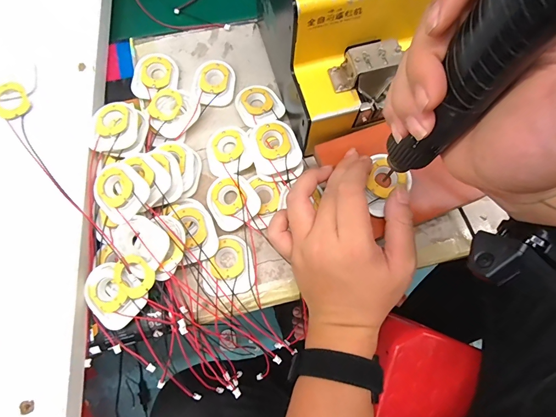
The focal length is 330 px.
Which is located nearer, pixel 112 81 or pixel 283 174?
pixel 283 174

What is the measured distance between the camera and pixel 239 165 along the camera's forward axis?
344 mm

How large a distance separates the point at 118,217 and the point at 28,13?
0.936 ft

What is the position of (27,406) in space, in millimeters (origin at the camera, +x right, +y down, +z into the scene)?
(-201, 159, 261)

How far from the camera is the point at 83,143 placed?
332 mm

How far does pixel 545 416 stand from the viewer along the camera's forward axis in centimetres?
33.0

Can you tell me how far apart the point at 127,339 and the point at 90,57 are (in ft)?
0.987

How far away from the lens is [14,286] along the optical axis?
0.292m

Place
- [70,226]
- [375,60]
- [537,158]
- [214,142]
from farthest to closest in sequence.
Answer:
[214,142] > [70,226] > [375,60] > [537,158]

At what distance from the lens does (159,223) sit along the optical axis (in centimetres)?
30.5

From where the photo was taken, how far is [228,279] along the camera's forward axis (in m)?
0.309

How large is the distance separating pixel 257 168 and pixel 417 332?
0.363 metres

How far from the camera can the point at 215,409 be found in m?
0.386

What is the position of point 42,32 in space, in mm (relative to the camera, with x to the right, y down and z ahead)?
(-269, -201, 372)

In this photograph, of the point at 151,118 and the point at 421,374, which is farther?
the point at 421,374

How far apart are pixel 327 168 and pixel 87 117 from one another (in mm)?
257

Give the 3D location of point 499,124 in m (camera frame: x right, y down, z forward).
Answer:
(0.109, -0.041, 0.160)

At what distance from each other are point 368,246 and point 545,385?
0.933 feet

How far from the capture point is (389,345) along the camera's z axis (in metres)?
0.493

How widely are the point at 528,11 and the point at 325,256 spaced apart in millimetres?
183

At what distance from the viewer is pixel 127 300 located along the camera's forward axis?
296 mm

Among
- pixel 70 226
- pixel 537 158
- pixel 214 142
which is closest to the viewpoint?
pixel 537 158

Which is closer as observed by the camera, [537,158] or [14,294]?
[537,158]
